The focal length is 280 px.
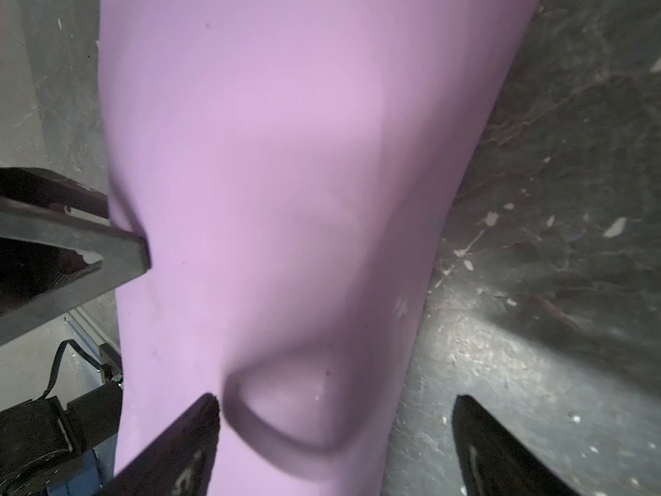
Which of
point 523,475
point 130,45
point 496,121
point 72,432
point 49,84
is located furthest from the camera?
point 49,84

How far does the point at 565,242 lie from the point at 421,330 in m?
0.07

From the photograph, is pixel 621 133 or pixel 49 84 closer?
pixel 621 133

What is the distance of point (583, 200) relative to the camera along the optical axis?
0.09 m

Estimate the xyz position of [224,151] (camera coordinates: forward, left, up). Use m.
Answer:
(0.073, 0.027, 0.024)

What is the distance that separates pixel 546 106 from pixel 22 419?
1.694 feet

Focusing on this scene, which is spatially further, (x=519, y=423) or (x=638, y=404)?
(x=519, y=423)

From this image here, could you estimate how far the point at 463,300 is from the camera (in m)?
0.12

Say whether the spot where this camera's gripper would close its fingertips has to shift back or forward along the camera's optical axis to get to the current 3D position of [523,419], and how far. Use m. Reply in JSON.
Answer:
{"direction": "forward", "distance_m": 0.023}

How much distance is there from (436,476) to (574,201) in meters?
0.14

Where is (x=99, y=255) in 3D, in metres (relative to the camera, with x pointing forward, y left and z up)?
(0.109, 0.089, -0.003)

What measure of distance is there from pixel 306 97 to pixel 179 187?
51mm

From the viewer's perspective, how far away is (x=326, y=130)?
6.3cm

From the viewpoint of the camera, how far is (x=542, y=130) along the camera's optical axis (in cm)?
9.6

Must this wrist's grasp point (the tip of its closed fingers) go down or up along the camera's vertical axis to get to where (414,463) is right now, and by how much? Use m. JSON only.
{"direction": "down", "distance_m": 0.063}

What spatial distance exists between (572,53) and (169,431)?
161 millimetres

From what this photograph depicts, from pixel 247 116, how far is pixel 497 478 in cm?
10.6

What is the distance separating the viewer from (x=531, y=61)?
94mm

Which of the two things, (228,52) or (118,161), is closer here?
(228,52)

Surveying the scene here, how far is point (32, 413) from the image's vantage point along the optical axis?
1.057 ft

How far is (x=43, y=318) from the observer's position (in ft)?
0.37

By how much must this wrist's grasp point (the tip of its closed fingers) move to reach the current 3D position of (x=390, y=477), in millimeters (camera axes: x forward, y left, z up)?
(73, -35, -79)

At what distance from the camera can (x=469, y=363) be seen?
0.414 ft

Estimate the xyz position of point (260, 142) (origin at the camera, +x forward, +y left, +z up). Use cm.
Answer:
(6.8, 1.7, 2.4)

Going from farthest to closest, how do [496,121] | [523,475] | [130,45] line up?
[496,121]
[130,45]
[523,475]

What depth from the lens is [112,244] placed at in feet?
0.36

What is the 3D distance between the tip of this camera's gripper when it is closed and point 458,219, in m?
0.09
